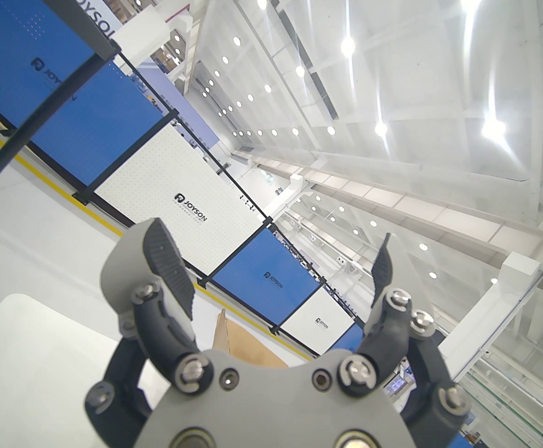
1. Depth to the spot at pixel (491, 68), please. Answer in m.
around 4.40 m
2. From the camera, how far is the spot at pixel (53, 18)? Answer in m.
around 1.50 m
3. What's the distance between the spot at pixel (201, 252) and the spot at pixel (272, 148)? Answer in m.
around 12.96 m
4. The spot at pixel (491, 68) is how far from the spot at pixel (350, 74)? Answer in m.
around 4.14 m
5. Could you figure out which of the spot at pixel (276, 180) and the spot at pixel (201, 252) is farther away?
the spot at pixel (276, 180)
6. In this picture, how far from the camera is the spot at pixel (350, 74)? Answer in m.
around 7.42 m
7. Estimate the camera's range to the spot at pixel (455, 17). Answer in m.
around 4.21 m
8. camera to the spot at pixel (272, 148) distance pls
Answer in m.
around 14.43 m
